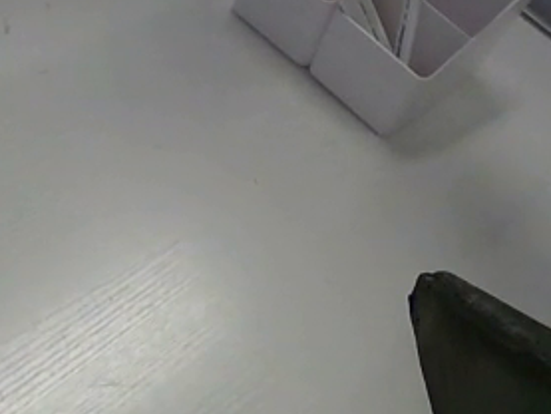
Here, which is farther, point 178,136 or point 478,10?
point 478,10

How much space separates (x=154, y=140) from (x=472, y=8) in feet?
0.91

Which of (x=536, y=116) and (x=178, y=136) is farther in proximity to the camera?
(x=536, y=116)

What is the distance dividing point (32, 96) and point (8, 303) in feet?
0.56

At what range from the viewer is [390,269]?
1.828 ft

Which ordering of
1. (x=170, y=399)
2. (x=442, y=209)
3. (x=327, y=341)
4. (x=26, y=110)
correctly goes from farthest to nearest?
(x=442, y=209) → (x=26, y=110) → (x=327, y=341) → (x=170, y=399)

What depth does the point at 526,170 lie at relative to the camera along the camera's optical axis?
66.3cm

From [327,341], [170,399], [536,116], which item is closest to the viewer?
[170,399]

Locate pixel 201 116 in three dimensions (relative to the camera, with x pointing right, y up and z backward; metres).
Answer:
(-0.057, 0.069, -0.590)

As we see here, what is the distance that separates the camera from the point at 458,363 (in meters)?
0.13

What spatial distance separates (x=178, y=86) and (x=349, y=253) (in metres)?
0.18

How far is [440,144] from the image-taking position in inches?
25.70

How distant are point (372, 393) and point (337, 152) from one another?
197mm

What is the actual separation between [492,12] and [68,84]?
1.094 ft

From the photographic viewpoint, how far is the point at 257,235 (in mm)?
540

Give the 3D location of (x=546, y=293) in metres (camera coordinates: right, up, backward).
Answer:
(0.198, -0.063, -0.589)

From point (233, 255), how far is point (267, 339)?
0.06 m

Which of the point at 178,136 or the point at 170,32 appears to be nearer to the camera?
the point at 178,136

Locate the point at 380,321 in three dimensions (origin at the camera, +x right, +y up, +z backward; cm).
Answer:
(7.0, -7.6, -52.9)

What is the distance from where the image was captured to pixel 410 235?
58.2 centimetres

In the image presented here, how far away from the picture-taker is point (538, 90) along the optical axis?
735mm

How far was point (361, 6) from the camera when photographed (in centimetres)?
59.5

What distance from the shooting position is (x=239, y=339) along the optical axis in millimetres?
487
